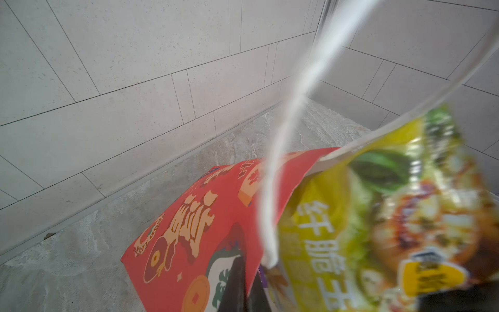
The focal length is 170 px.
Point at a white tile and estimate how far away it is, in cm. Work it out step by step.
Pixel: (59, 142)
Edges: (81, 102), (100, 162)
Apparent size = sqrt((100 - 81)**2 + (162 - 102)**2) = 63 px
Physical size ~ 11.9 cm
Distance from the camera = focal length * physical size / apparent size = 170 * 11.9 / 63 = 32.1 cm
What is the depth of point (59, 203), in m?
0.359
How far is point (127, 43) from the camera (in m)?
0.304
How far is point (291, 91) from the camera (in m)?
0.738
